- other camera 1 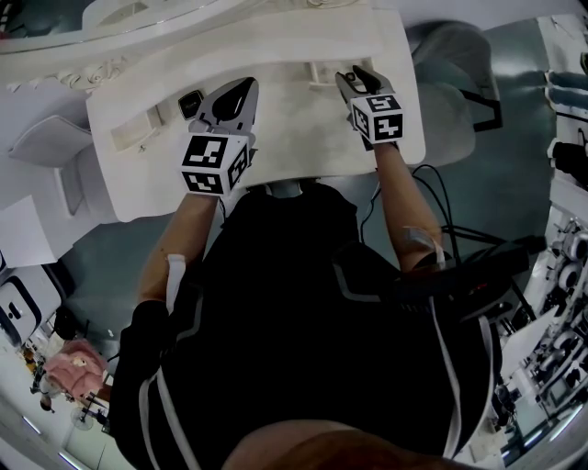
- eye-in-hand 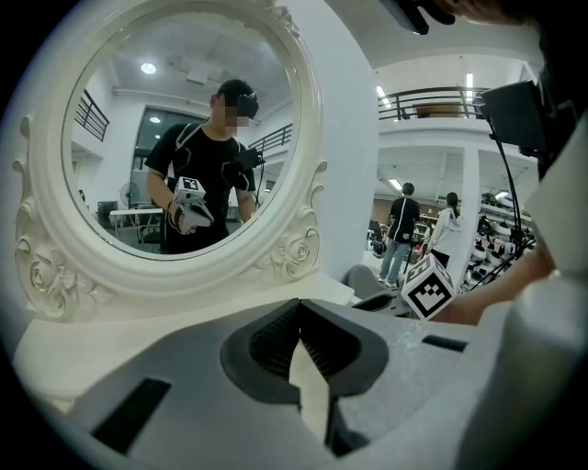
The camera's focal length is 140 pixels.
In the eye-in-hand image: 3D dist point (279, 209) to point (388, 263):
244.8 centimetres
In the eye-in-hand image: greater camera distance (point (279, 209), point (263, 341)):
Point (279, 209)
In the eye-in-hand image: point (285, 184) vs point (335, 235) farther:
Point (335, 235)
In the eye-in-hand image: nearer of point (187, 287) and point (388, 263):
Point (187, 287)
